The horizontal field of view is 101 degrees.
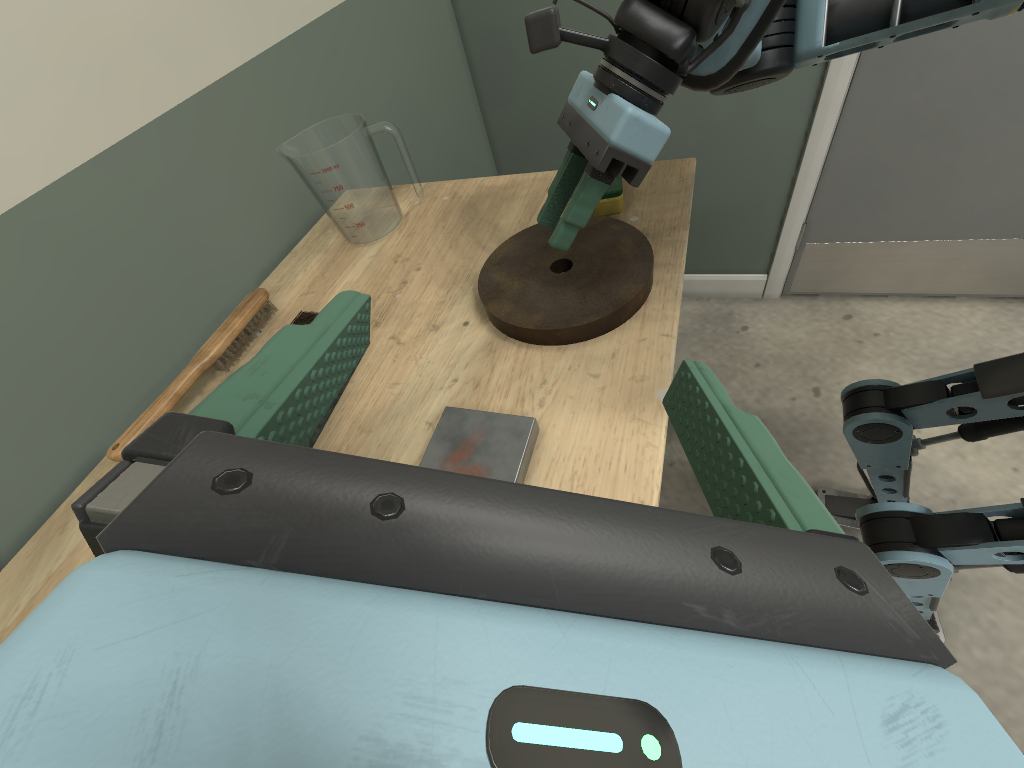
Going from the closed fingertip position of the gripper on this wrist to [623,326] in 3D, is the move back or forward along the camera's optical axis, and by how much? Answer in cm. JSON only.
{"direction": "forward", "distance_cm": 27.5}

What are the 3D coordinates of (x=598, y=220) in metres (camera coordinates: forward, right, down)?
(0.507, 0.104, -0.197)

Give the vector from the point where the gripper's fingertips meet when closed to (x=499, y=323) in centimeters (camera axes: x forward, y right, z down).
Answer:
(29.9, -1.9, -5.3)

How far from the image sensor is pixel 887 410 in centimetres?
71.4

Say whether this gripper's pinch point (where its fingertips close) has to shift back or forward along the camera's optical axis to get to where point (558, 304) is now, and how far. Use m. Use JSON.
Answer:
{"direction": "forward", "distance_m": 0.283}

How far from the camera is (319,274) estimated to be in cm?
63.7

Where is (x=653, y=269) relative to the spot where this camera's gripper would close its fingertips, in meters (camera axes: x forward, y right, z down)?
(0.293, 0.144, -0.109)

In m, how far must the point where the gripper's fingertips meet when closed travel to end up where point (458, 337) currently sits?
0.334

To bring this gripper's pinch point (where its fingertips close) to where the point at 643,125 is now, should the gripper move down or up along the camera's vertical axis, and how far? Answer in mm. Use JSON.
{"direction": "up", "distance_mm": 187}

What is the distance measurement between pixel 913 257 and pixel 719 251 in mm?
537

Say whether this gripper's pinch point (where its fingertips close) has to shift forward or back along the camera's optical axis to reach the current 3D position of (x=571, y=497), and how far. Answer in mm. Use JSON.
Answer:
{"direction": "back", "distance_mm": 85}

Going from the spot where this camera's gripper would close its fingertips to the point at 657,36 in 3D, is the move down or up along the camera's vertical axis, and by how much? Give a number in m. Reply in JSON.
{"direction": "up", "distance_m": 0.242}

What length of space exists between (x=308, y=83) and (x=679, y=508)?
126.0 cm

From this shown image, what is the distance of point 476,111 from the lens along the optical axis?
1279 millimetres

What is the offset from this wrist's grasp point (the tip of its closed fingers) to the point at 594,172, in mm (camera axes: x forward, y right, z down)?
(213, 66, -172)

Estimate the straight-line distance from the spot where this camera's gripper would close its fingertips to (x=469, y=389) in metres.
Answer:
0.278

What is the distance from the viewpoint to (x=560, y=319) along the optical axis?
1.380ft

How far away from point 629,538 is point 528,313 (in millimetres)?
387

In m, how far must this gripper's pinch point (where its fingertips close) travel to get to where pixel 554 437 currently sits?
0.226

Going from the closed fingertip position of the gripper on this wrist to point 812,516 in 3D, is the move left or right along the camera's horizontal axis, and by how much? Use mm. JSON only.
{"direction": "right", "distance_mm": 62}
